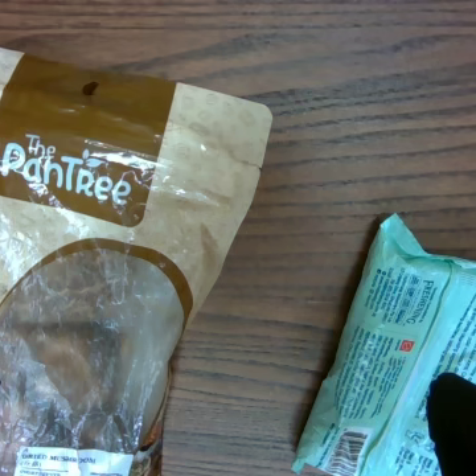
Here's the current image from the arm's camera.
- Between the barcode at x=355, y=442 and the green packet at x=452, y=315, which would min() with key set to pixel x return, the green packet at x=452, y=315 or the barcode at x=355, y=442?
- The barcode
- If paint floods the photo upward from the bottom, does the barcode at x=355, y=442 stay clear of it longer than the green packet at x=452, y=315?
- No
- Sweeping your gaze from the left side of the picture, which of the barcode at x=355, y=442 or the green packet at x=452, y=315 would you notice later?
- The green packet
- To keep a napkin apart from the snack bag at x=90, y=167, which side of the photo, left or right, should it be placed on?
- Right
